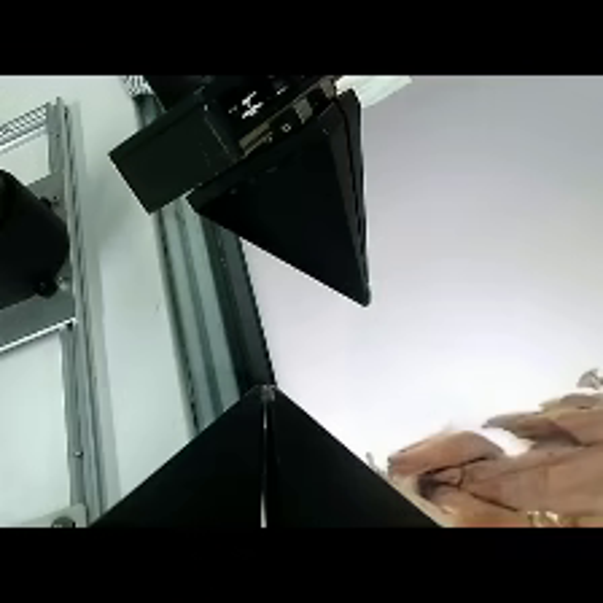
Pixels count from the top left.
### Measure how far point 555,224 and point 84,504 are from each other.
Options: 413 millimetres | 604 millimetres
413 millimetres

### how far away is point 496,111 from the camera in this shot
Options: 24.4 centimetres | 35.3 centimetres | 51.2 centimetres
51.2 centimetres

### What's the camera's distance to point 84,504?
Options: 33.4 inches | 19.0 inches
19.0 inches

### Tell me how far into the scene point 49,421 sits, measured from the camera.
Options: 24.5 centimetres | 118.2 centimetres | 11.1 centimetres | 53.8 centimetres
53.8 centimetres

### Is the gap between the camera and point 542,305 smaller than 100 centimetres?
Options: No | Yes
Yes

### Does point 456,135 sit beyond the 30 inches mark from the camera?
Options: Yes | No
No

